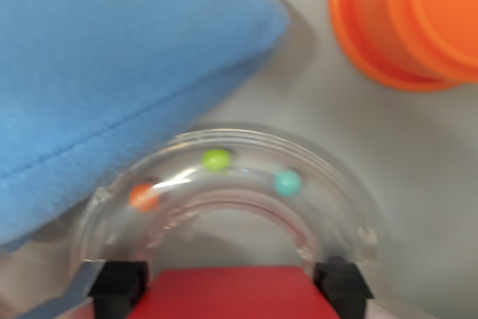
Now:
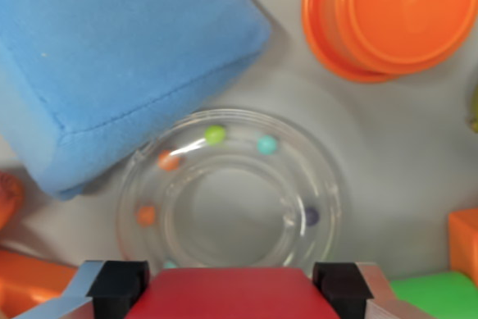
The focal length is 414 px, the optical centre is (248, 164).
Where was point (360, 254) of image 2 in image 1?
hidden
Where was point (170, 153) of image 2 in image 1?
[148, 189]
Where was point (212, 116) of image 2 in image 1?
[206, 138]
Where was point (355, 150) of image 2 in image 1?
[399, 185]
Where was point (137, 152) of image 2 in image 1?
[100, 188]
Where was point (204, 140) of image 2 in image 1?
[195, 171]
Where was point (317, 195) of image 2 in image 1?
[348, 245]
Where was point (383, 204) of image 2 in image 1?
[434, 256]
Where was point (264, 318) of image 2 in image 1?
moved
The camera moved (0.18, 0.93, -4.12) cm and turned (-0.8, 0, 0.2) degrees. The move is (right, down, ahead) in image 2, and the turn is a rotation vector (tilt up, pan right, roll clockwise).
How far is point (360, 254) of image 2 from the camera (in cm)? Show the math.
Same point in image 1: hidden, so can't triangulate
Depth ≈ 17.2 cm
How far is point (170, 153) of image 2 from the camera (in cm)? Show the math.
Same point in image 1: (148, 189)
Lens distortion: small
With the camera's turn undone = (148, 189) rotated by (0.8, 0, -0.2) degrees = (148, 184)
Parallax in y = 184 - 153 = 31 px
Pixels from centre = 184 - 164 = 20 px
Depth = (focal length · move down - pixels from centre · move ahead) / parallax = (414 · 0.93 - 20 · (-4.12)) / 31 = (385.02 - (-82.4)) / 31 = 467.42 / 31 = 15.1 cm
